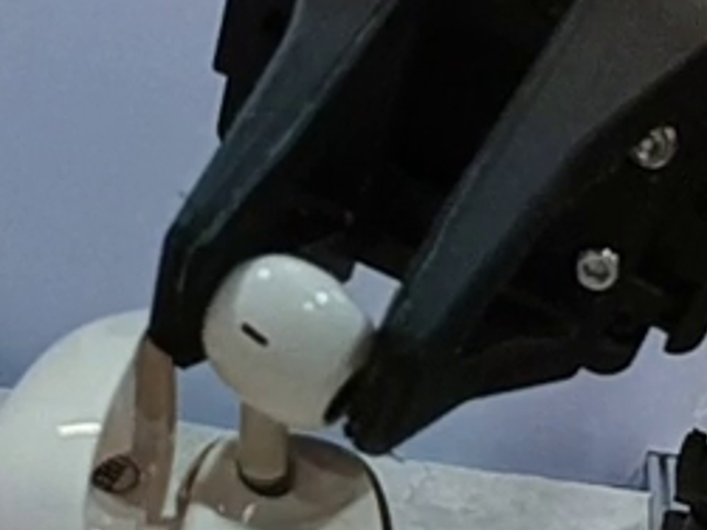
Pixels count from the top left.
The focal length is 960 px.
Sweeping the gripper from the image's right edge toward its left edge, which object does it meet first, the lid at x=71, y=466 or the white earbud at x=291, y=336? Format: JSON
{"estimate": "the white earbud"}
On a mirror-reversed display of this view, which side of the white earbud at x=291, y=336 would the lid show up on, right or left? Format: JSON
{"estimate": "right"}
